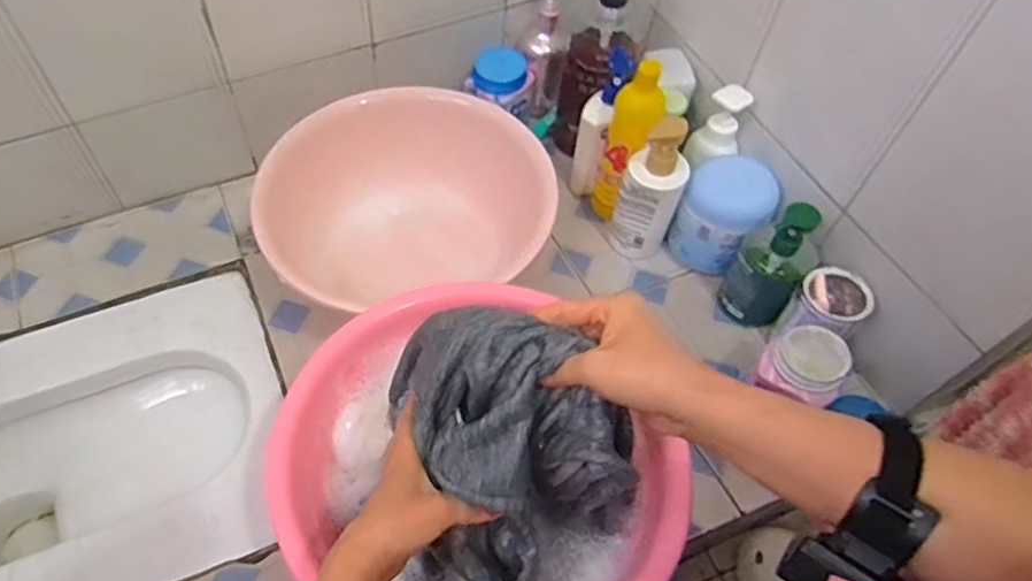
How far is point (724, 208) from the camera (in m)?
0.799
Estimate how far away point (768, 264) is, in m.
0.752
